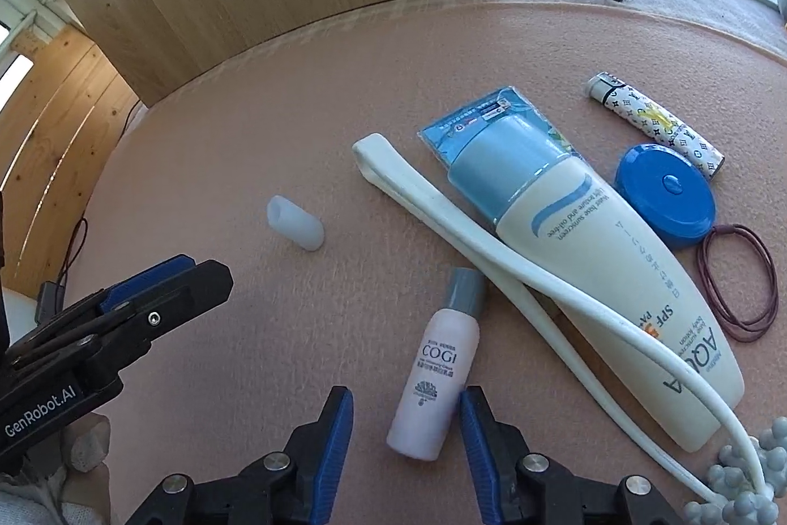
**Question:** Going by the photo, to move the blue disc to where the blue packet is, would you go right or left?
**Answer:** left

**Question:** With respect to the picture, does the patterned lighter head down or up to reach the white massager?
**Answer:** down

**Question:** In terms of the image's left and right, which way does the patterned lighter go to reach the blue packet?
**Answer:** left

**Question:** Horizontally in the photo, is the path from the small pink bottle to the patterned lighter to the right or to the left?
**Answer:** right

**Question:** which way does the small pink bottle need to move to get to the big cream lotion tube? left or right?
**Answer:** right

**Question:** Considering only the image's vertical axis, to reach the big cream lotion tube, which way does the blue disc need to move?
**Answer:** down

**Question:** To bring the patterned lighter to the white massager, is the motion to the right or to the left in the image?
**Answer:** left

